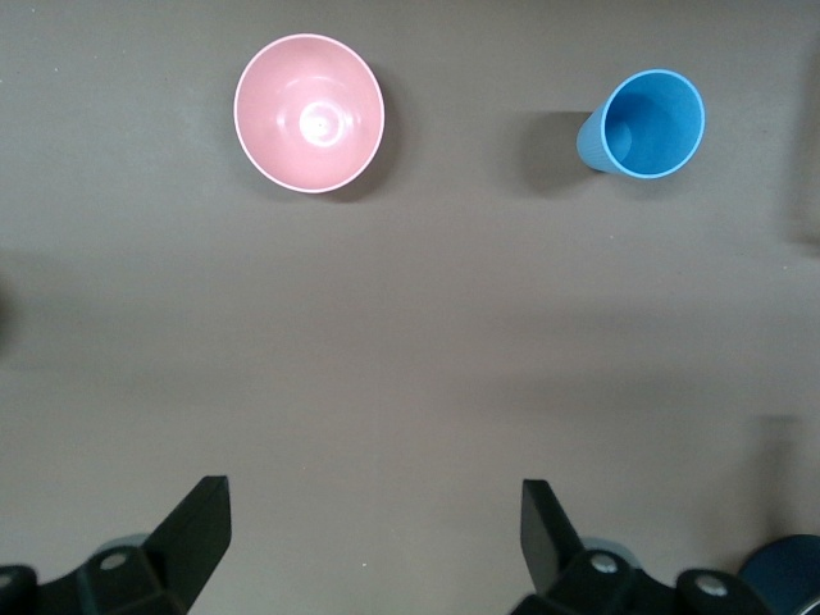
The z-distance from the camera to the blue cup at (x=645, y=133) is 47 centimetres.
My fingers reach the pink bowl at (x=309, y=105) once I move 9 centimetres to the left, 22 centimetres up and 35 centimetres forward.
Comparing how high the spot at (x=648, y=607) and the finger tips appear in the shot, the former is lower.
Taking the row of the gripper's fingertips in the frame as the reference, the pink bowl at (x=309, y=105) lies above it.
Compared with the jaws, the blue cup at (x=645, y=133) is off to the right.
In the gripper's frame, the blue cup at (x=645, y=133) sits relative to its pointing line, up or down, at 19 centimetres up.
